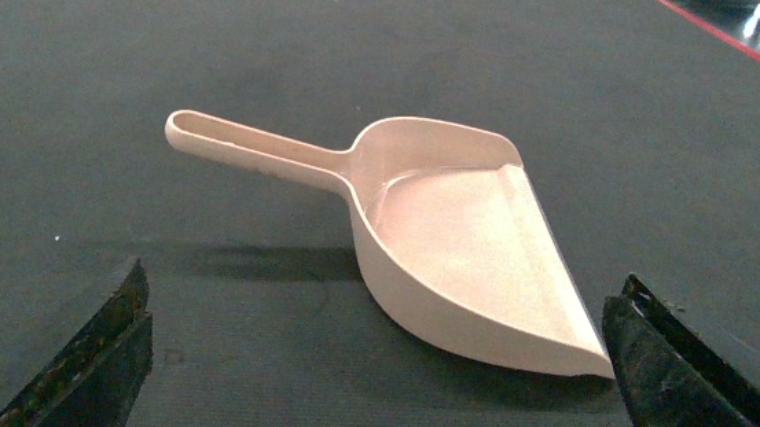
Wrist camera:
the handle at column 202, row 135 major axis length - 119 mm.
